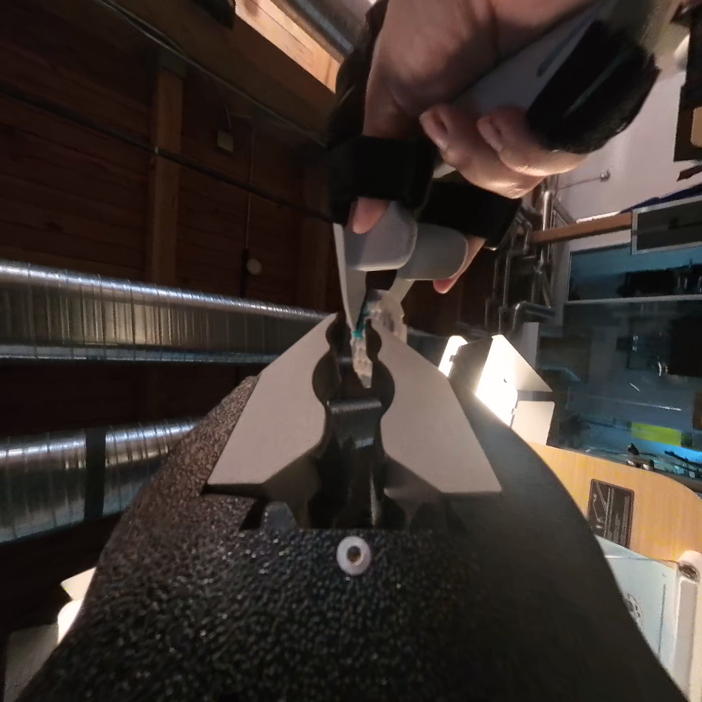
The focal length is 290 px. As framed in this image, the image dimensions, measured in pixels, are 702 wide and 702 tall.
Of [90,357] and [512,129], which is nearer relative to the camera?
[512,129]

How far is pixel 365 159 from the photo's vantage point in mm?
134

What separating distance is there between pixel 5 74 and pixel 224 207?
1.211 m

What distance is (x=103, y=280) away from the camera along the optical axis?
1452 millimetres

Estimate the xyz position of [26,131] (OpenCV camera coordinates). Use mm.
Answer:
(-1827, -1235, 1656)

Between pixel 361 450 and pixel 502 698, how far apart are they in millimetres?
3514

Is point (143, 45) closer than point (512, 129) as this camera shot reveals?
No

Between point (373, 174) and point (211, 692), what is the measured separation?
0.524ft

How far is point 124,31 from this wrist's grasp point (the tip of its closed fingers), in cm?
284.1

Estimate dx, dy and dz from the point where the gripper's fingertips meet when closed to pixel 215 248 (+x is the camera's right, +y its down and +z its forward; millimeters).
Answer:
(-1085, -806, 2207)

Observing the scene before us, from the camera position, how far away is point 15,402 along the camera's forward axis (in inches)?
66.76

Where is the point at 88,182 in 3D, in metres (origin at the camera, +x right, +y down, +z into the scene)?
(-1.641, -1.053, 1.842)

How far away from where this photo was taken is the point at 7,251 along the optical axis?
164.8 cm

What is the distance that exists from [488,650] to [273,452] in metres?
0.051

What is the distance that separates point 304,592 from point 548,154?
14.1cm

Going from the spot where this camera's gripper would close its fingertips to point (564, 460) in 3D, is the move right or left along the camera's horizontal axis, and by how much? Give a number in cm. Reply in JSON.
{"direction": "right", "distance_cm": 28.0}

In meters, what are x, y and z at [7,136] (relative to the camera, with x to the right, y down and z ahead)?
(-1.885, -1.173, 1.614)

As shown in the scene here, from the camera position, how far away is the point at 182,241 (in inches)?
86.88

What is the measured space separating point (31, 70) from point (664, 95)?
799.4 centimetres

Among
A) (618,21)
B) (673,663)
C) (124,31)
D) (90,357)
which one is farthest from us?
(124,31)

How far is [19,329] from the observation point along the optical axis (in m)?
1.265

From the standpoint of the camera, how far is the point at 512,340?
4.787 metres

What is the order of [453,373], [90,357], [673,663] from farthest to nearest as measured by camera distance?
[90,357], [453,373], [673,663]

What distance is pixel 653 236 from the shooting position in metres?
1.549

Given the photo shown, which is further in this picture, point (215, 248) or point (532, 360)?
point (532, 360)

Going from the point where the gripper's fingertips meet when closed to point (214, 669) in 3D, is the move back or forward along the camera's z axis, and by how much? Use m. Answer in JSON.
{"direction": "back", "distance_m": 0.114}

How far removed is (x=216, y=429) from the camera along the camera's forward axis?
0.077m
